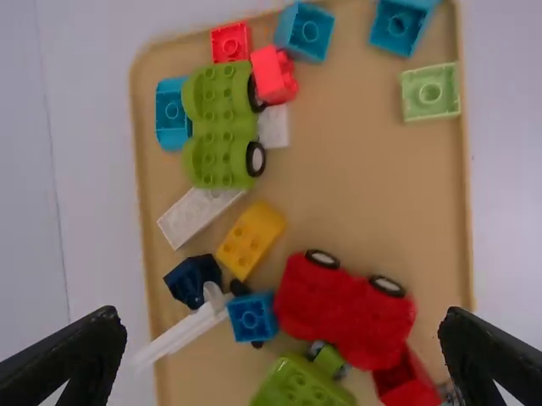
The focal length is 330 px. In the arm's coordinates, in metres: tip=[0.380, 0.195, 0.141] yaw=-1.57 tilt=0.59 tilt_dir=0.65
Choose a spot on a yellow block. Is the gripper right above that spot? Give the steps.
Yellow block: at (251, 239)
Spot straight below the gripper: (362, 252)
Gap right in the image ≈ -0.079 m
Gap up in the image ≈ 0.009 m
Image right, in the arm's axes = (cos(yaw), sin(yaw)) = (cos(-1.57), sin(-1.57)) = (0.001, -1.000)
Image up, in the arm's axes = (-sin(yaw), cos(yaw)) = (1.000, 0.001)
Move = gap right × image right + gap up × image up = -0.079 × (0.001, -1.000) + 0.009 × (1.000, 0.001) = (0.009, 0.079) m
Goal = tip + move = (0.380, 0.195) + (0.009, 0.079) = (0.389, 0.274) m
Length of the move = √(0.009² + 0.079²) = 0.080 m
Lined up (within 0.02 m)? 0.080 ≥ 0.02, so no
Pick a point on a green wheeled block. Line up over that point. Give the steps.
Green wheeled block: at (218, 127)
Spot straight below the gripper: (362, 252)
Gap right in the image ≈ -0.101 m
Gap up in the image ≈ 0.095 m
Image right, in the arm's axes = (cos(yaw), sin(yaw)) = (cos(-1.57), sin(-1.57)) = (0.001, -1.000)
Image up, in the arm's axes = (-sin(yaw), cos(yaw)) = (1.000, 0.001)
Move = gap right × image right + gap up × image up = -0.101 × (0.001, -1.000) + 0.095 × (1.000, 0.001) = (0.095, 0.101) m
Goal = tip + move = (0.380, 0.195) + (0.095, 0.101) = (0.475, 0.296) m
Length of the move = √(0.095² + 0.101²) = 0.139 m
Lined up before the move (within 0.02 m)? 0.139 ≥ 0.02, so no
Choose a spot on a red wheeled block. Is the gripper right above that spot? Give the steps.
Red wheeled block: at (343, 309)
Spot straight below the gripper: (362, 252)
Gap right in the image ≈ -0.009 m
Gap up in the image ≈ -0.037 m
Image right, in the arm's axes = (cos(yaw), sin(yaw)) = (cos(-1.57), sin(-1.57)) = (0.001, -1.000)
Image up, in the arm's axes = (-sin(yaw), cos(yaw)) = (1.000, 0.001)
Move = gap right × image right + gap up × image up = -0.009 × (0.001, -1.000) + (-0.037) × (1.000, 0.001) = (-0.037, 0.009) m
Goal = tip + move = (0.380, 0.195) + (-0.037, 0.009) = (0.343, 0.204) m
Length of the move = √((-0.037)² + 0.009²) = 0.038 m
Lined up (within 0.02 m)? 0.038 ≥ 0.02, so no
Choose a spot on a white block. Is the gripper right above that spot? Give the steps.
White block: at (199, 216)
Spot straight below the gripper: (362, 252)
Gap right in the image ≈ -0.131 m
Gap up in the image ≈ 0.027 m
Image right, in the arm's axes = (cos(yaw), sin(yaw)) = (cos(-1.57), sin(-1.57)) = (0.001, -1.000)
Image up, in the arm's axes = (-sin(yaw), cos(yaw)) = (1.000, 0.001)
Move = gap right × image right + gap up × image up = -0.131 × (0.001, -1.000) + 0.027 × (1.000, 0.001) = (0.027, 0.131) m
Goal = tip + move = (0.380, 0.195) + (0.027, 0.131) = (0.407, 0.326) m
Length of the move = √(0.027² + 0.131²) = 0.134 m
Lined up (within 0.02 m)? 0.134 ≥ 0.02, so no
